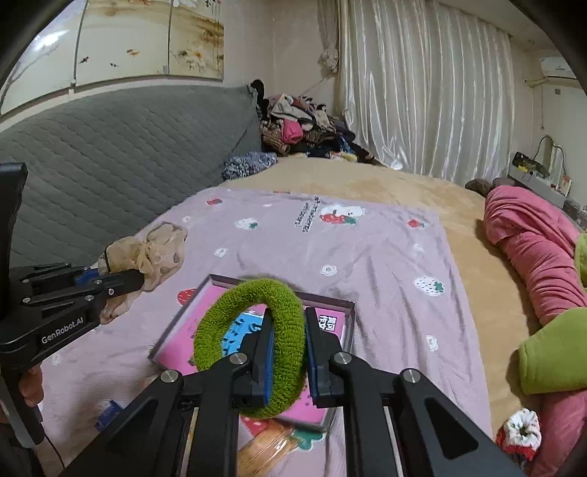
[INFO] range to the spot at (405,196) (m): 0.904
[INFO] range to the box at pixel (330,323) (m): 0.388
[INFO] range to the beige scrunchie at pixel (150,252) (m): 0.155
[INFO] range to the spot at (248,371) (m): 0.072
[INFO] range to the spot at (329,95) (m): 2.010
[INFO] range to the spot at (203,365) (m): 0.106
